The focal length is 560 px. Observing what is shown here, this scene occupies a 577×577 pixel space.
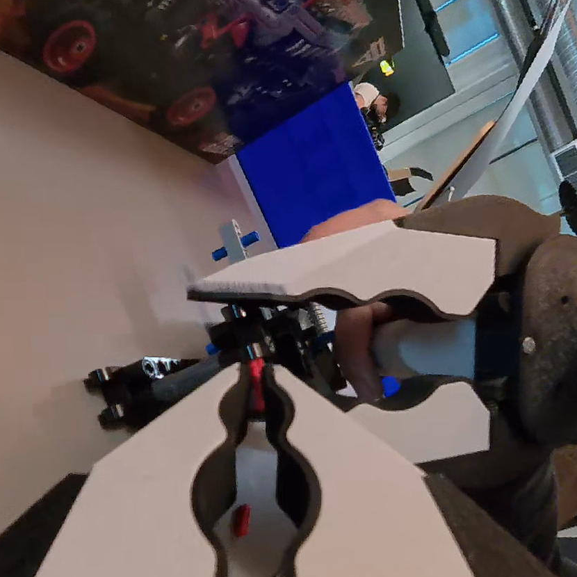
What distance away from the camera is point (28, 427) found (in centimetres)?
13.5

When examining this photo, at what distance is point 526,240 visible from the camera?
0.667 ft

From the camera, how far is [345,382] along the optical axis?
0.822 ft

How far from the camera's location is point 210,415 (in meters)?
0.109

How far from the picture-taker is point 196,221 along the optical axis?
337 millimetres

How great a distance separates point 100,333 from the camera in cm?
18.8
